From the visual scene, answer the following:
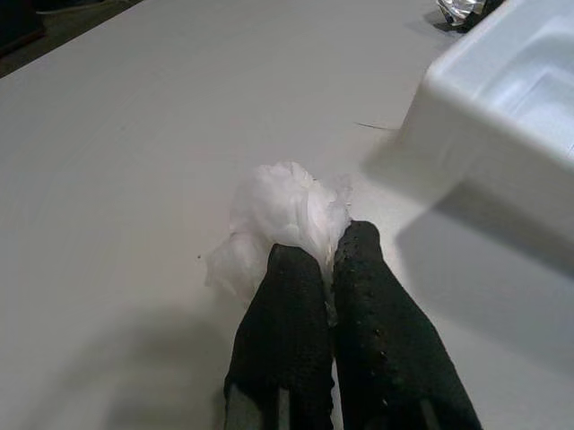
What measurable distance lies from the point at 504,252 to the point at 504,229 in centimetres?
1.1

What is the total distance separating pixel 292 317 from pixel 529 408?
0.319 ft

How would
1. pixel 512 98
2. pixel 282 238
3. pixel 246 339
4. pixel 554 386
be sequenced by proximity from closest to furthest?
1. pixel 246 339
2. pixel 282 238
3. pixel 554 386
4. pixel 512 98

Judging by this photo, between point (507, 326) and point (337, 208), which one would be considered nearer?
point (337, 208)

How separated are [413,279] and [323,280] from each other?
8.3 centimetres

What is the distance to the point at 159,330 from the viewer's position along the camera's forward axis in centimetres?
15.0

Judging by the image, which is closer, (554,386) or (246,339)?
(246,339)

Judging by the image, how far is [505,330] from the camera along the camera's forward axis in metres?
0.129

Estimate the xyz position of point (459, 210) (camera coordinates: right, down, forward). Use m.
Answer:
(0.076, -0.002, 0.164)

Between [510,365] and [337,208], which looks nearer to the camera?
[337,208]

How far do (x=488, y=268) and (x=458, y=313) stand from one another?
0.080 ft

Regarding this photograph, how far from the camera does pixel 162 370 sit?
5.48 inches

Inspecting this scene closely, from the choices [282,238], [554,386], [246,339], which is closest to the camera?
[246,339]

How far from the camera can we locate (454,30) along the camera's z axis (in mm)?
287

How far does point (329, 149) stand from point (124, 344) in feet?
0.474

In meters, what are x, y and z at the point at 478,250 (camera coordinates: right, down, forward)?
(0.078, 0.014, 0.150)

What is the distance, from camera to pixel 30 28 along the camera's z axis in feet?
2.666

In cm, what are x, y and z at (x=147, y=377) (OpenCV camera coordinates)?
(-5.4, 6.1, 13.9)

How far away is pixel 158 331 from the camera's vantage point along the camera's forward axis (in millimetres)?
150

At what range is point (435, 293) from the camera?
5.57 inches

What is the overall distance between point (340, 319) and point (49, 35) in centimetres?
104.0

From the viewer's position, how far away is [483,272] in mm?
144

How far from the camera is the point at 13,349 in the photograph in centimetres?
15.8
